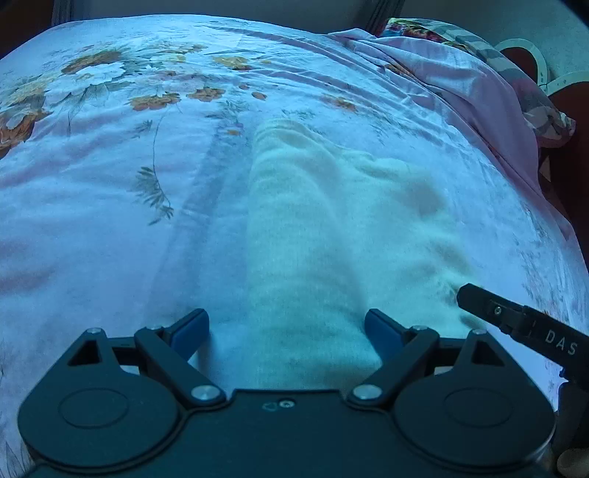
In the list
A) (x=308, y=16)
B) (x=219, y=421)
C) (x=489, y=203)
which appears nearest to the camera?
(x=219, y=421)

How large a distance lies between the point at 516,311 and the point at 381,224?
130mm

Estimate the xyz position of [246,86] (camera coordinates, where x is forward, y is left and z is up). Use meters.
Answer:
(0.329, 0.057, 0.225)

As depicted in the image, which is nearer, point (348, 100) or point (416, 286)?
point (416, 286)

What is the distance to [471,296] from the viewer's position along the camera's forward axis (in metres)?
0.156

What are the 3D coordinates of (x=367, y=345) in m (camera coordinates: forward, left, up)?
(0.129, -0.040, -0.048)

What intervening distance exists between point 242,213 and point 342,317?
0.104 meters

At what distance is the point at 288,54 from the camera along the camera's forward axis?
47.3 centimetres

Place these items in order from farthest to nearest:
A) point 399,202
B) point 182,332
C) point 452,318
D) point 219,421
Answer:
point 399,202
point 452,318
point 182,332
point 219,421

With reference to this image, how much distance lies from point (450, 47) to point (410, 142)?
1.708ft

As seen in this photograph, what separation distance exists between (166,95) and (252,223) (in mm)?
226

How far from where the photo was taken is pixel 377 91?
479mm

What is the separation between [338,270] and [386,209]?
0.108 m

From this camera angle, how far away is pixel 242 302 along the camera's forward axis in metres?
0.161

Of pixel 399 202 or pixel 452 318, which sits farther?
pixel 399 202

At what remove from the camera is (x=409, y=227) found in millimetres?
226

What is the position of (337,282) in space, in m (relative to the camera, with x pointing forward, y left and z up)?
(0.148, -0.027, -0.018)

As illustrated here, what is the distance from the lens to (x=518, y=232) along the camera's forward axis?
0.351 metres

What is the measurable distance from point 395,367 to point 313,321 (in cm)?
6.3

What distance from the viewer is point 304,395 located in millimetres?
60

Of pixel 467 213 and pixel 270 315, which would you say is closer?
pixel 270 315

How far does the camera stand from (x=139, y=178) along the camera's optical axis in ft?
0.620

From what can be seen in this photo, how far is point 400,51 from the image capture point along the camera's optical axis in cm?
58.7
